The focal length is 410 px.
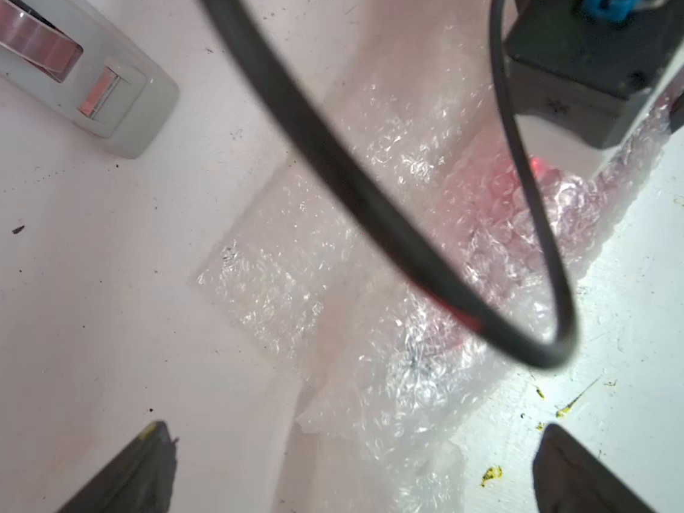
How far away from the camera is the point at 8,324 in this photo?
25.9 centimetres

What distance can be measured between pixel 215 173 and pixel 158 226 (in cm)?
4.6

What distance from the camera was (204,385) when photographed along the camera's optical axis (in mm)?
247

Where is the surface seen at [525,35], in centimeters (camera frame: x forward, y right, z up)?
(8.8, 4.2, 4.7)

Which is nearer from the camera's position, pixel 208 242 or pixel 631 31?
pixel 631 31

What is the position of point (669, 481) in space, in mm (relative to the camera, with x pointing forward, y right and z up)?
(224, 174, -111)

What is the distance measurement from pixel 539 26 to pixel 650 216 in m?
0.18

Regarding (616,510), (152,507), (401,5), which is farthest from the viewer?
(401,5)

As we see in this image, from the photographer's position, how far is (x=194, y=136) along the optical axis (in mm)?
241

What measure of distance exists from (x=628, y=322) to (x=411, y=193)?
0.437 feet

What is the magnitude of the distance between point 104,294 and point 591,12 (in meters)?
0.27

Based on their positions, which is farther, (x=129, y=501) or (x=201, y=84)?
(x=201, y=84)

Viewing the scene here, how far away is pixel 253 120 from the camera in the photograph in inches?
9.30

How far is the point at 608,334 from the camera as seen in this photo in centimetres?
22.3

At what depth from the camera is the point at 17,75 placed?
20.9 cm

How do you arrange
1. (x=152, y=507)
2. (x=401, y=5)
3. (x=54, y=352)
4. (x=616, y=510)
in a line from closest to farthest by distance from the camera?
(x=616, y=510) → (x=152, y=507) → (x=401, y=5) → (x=54, y=352)

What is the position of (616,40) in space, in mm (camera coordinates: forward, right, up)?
(81, 58, 43)

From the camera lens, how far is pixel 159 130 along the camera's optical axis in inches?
9.54

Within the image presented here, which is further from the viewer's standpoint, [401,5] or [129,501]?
[401,5]

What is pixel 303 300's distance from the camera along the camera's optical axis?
238mm

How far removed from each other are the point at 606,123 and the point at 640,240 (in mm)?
163

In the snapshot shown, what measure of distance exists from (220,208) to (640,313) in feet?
0.79

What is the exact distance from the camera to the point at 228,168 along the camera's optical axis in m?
0.24
